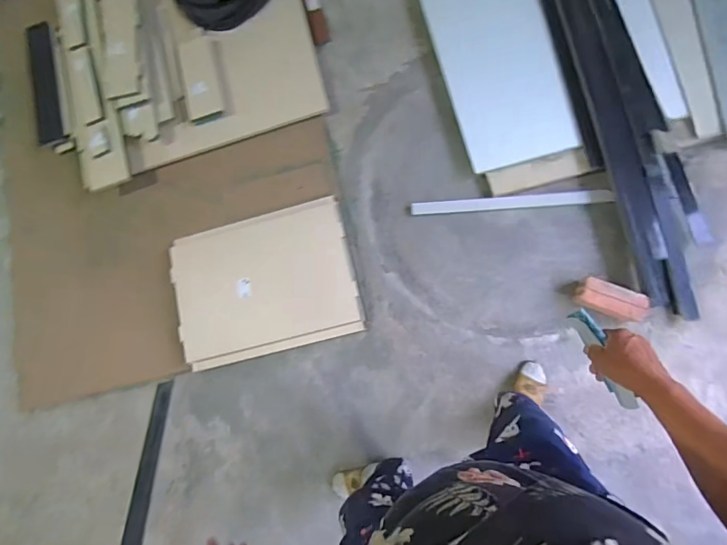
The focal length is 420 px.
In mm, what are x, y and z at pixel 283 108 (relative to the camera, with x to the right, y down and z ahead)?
(-253, -519, 1330)

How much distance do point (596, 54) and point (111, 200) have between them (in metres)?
1.545

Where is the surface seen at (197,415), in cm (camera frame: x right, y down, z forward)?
(-50.1, 43.0, 126.5)

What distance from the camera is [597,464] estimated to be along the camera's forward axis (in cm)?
111.3

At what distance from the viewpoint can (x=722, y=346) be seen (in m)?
1.130

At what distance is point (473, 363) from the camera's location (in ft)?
4.000

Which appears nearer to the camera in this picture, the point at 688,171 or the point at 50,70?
the point at 688,171

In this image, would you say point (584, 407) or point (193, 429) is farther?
point (193, 429)

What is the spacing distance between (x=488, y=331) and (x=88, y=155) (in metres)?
1.338

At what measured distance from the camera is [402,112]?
132.5 centimetres

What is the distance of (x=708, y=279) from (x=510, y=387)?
23.69 inches

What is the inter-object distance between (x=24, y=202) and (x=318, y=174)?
3.081 feet

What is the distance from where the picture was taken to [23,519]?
3.807 ft

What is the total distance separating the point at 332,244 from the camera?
4.188 feet

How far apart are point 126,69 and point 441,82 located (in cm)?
95.2

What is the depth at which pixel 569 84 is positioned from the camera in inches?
46.40

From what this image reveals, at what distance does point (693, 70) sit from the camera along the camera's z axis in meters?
1.161

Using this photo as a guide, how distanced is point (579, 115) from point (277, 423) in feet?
4.097

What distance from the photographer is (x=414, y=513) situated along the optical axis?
0.373 metres

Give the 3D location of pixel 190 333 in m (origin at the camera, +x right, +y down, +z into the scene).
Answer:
(-0.514, 0.183, 1.247)

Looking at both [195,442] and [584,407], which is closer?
[584,407]
